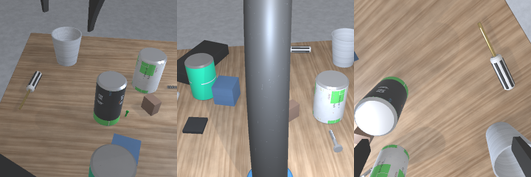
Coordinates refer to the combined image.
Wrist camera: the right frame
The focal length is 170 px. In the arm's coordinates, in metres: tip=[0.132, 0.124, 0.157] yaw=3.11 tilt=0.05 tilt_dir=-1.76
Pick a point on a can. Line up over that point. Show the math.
Can: pixel (382, 106)
Spot straight below the gripper: (436, 71)
Error right in the picture: about -0.080 m
Error up in the picture: about -0.020 m
Picture right, in the arm's axes = (cos(yaw), sin(yaw)) = (cos(3.11), sin(3.11)) = (-1.000, 0.032)
Picture up, in the arm's axes = (-sin(yaw), cos(yaw)) = (-0.032, -1.000)
Move = error right * picture right + error up * picture up = -0.080 * (-1.000, 0.032) + (-0.020) * (-0.032, -1.000) = (0.081, 0.017) m
New position = tip + move = (0.132, 0.124) + (0.081, 0.017) = (0.213, 0.141) m
Length of the move = sqrt(0.081^2 + 0.017^2) = 0.083 m
Lined up before moving (within 0.02 m)? 0.083 >= 0.02, so no
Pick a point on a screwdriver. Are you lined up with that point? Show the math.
Screwdriver: pixel (498, 64)
Spot straight below the gripper: (436, 71)
Error right in the picture: about 0.117 m
Error up in the picture: about 0.015 m
Picture right, in the arm's axes = (cos(yaw), sin(yaw)) = (cos(3.11), sin(3.11)) = (-1.000, 0.032)
Picture up, in the arm's axes = (-sin(yaw), cos(yaw)) = (-0.032, -1.000)
Move = error right * picture right + error up * picture up = 0.117 * (-1.000, 0.032) + 0.015 * (-0.032, -1.000) = (-0.117, -0.011) m
New position = tip + move = (0.132, 0.124) + (-0.117, -0.011) = (0.015, 0.113) m
Length of the move = sqrt((-0.117)^2 + (-0.011)^2) = 0.118 m
Lined up (within 0.02 m)? 0.118 >= 0.02, so no
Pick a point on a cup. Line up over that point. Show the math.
Cup: pixel (506, 159)
Spot straight below the gripper: (436, 71)
Error right in the picture: about 0.143 m
Error up in the picture: about -0.188 m
Picture right, in the arm's axes = (cos(yaw), sin(yaw)) = (cos(3.11), sin(3.11)) = (-1.000, 0.032)
Picture up, in the arm's axes = (-sin(yaw), cos(yaw)) = (-0.032, -1.000)
Move = error right * picture right + error up * picture up = 0.143 * (-1.000, 0.032) + (-0.188) * (-0.032, -1.000) = (-0.137, 0.193) m
New position = tip + move = (0.132, 0.124) + (-0.137, 0.193) = (-0.005, 0.317) m
Length of the move = sqrt((-0.137)^2 + 0.193^2) = 0.237 m
Lined up before moving (within 0.02 m)? 0.237 >= 0.02, so no
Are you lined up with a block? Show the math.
Block: pixel (360, 135)
Spot straight below the gripper: (436, 71)
Error right in the picture: about -0.164 m
Error up in the picture: about -0.121 m
Picture right, in the arm's axes = (cos(yaw), sin(yaw)) = (cos(3.11), sin(3.11)) = (-1.000, 0.032)
Picture up, in the arm's axes = (-sin(yaw), cos(yaw)) = (-0.032, -1.000)
Move = error right * picture right + error up * picture up = -0.164 * (-1.000, 0.032) + (-0.121) * (-0.032, -1.000) = (0.168, 0.116) m
New position = tip + move = (0.132, 0.124) + (0.168, 0.116) = (0.300, 0.240) m
Length of the move = sqrt(0.168^2 + 0.116^2) = 0.204 m
Lined up (within 0.02 m)? 0.204 >= 0.02, so no
